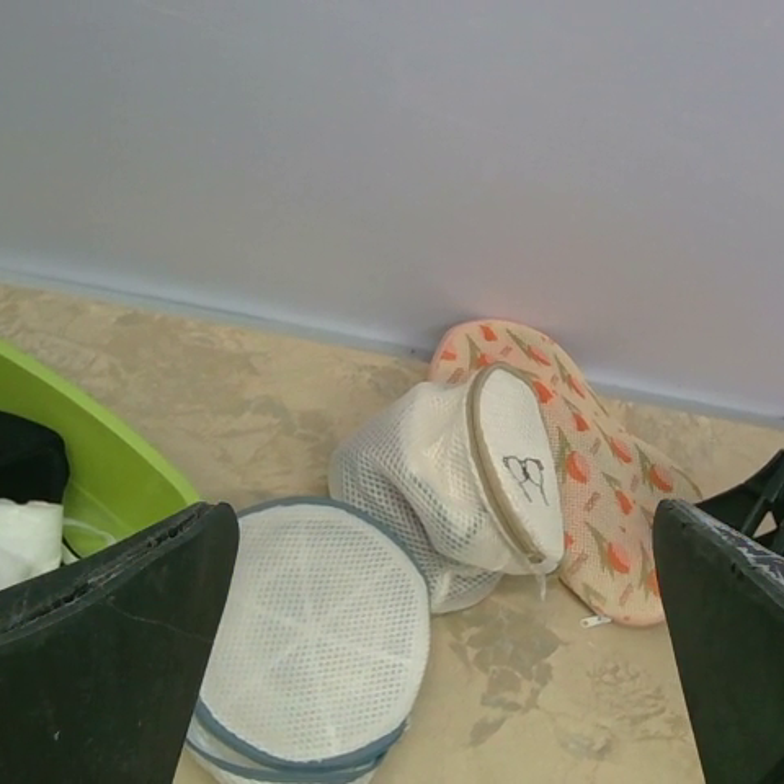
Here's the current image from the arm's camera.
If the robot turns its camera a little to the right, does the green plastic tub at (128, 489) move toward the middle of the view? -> no
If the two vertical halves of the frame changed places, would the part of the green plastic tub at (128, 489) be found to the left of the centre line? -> no
